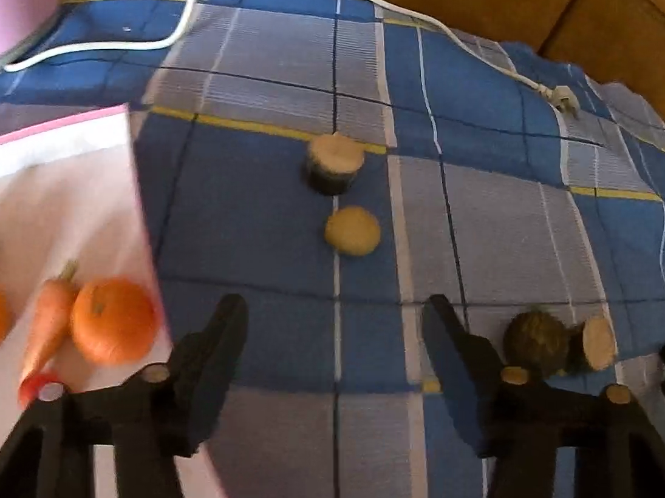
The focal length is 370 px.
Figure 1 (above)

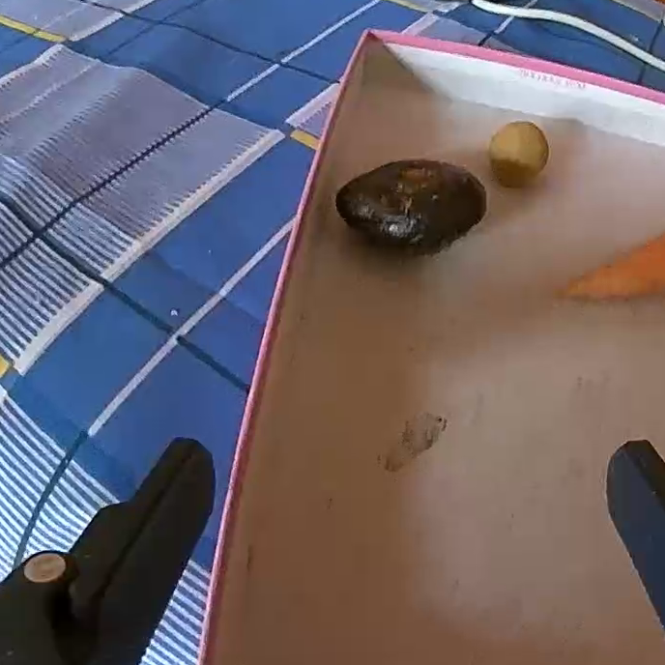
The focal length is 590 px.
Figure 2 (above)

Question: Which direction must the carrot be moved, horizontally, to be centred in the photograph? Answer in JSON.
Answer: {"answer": "left"}

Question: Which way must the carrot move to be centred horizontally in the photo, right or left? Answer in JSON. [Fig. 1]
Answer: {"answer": "right"}

